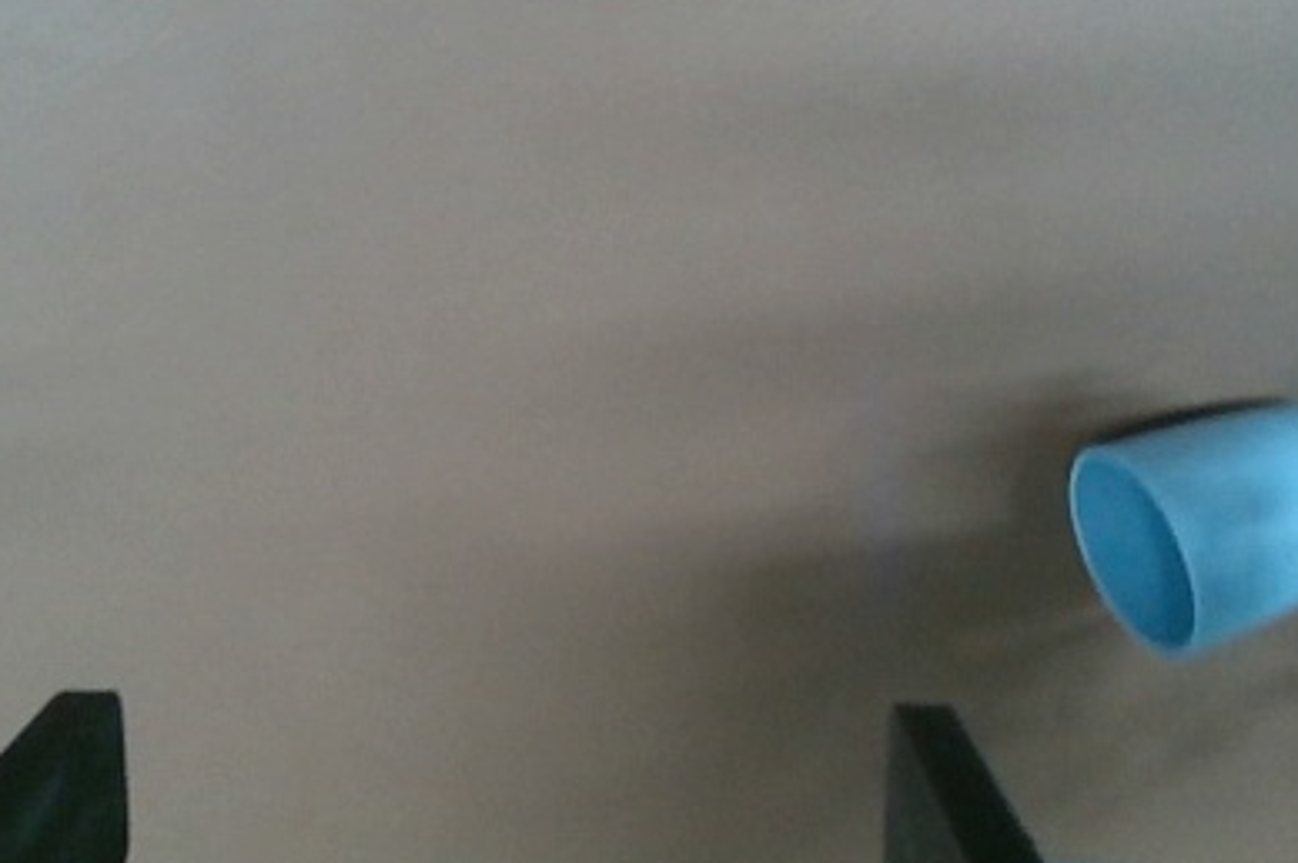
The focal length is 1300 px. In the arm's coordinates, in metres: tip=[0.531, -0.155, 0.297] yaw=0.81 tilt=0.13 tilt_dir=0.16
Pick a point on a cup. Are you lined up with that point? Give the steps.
Cup: pixel (1216, 523)
Where the gripper would land: (470, 318)
Error right in the picture ≈ 0.240 m
Error up in the picture ≈ -0.062 m
Picture right, in the arm's axes = (cos(yaw), sin(yaw)) = (cos(0.81), sin(0.81)) = (0.689, 0.724)
Picture up, in the arm's axes = (-sin(yaw), cos(yaw)) = (-0.724, 0.689)
Move = error right · picture right + error up · picture up = 0.240 · (0.689, 0.724) + (-0.062) · (-0.724, 0.689) = (0.210, 0.131) m
New position = tip + move = (0.531, -0.155) + (0.210, 0.131) = (0.741, -0.024) m
Distance to move = √(0.210² + 0.131²) = 0.248 m
Lined up (within 0.02 m)? 0.248 ≥ 0.02, so no
